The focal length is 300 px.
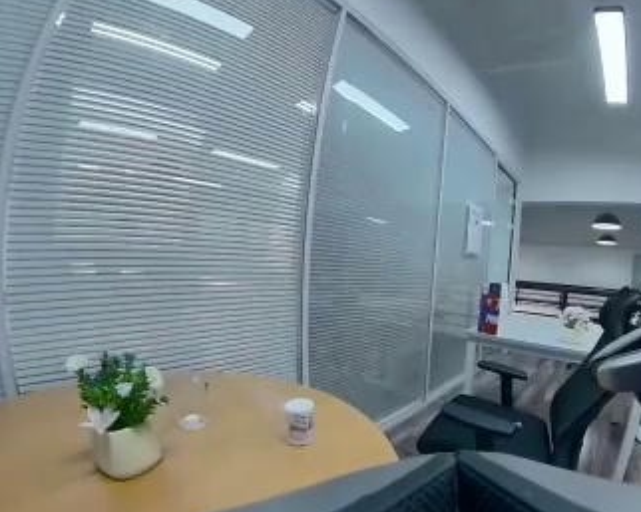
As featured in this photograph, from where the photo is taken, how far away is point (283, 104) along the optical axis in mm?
1319

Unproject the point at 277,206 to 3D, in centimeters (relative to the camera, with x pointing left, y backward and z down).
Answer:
(18.1, -133.5, -20.7)

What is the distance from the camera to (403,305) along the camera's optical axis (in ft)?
6.09

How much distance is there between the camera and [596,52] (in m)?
1.66

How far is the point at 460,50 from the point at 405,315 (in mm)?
2310

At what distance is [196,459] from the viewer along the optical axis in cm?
47.7

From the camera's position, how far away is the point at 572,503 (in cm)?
3.8

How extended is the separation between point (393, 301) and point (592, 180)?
3180 mm

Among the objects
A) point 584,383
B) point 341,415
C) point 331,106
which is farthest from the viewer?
point 331,106

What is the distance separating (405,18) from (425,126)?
75.6cm

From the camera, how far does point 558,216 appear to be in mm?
3746

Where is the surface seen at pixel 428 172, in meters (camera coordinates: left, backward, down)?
(-0.714, -1.990, -0.603)

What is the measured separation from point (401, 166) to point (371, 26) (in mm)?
829

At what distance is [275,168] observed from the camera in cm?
132.0

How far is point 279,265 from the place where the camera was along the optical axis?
4.414 feet

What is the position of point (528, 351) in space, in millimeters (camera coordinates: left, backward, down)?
(-950, -1125, 450)

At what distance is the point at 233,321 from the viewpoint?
3.999ft

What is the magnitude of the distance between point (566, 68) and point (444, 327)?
9.347 feet

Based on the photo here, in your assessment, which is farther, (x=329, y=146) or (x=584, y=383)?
(x=329, y=146)

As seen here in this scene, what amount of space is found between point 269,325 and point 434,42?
225.1 cm

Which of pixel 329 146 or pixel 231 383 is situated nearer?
pixel 231 383

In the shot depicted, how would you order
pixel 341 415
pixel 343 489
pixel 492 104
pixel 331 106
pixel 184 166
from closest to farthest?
pixel 343 489 → pixel 341 415 → pixel 184 166 → pixel 331 106 → pixel 492 104

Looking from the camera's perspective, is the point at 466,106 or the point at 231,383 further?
the point at 466,106
